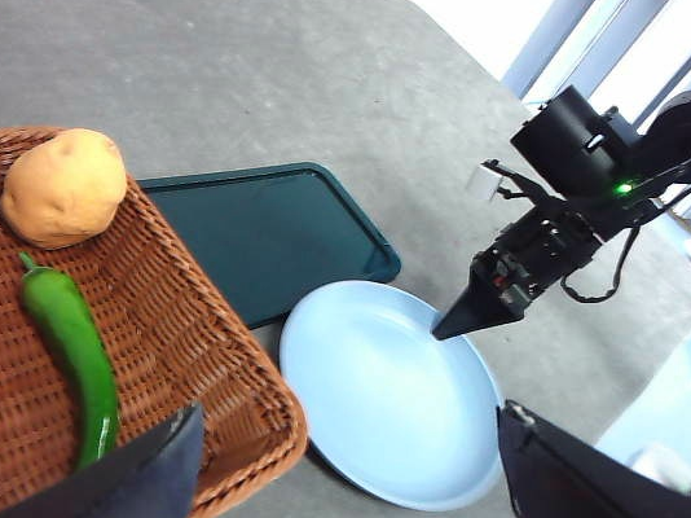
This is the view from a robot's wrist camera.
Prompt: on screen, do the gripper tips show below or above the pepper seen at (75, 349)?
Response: The gripper tips appear below the pepper seen at (75, 349) in the image.

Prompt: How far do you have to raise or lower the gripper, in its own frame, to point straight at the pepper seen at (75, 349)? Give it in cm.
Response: You'd move 7.3 cm down.

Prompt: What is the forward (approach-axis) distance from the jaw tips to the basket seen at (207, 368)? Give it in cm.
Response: 22.9 cm in the pointing direction.

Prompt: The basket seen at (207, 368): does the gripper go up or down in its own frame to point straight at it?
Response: It's down.

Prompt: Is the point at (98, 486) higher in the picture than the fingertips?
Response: No.

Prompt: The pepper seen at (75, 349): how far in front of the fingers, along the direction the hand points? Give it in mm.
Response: 197 mm more.

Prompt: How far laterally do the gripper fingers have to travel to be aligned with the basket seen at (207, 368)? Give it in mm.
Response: Around 94 mm left.

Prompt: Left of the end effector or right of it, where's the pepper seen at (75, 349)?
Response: Left, as far as I can tell.

